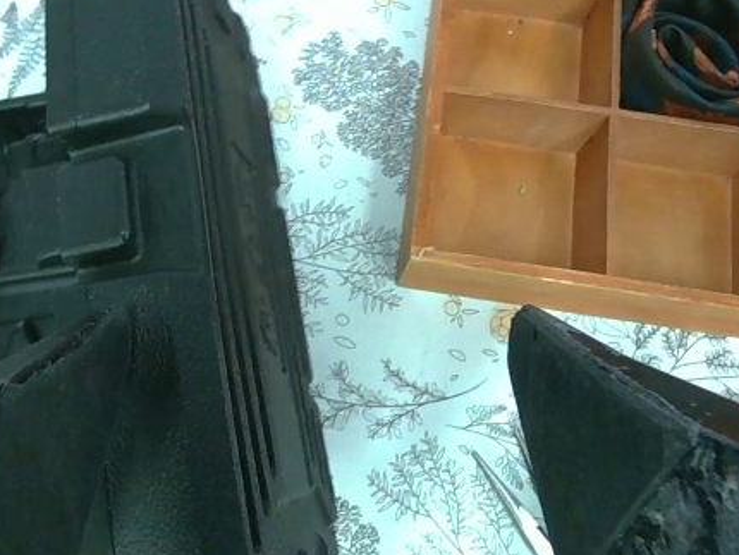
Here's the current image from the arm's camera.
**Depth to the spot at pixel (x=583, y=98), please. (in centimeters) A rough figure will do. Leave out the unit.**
37

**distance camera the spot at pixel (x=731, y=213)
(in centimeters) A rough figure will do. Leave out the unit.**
36

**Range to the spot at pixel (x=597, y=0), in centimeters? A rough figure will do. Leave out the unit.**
37

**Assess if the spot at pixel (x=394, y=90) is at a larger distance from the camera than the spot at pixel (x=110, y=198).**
Yes.

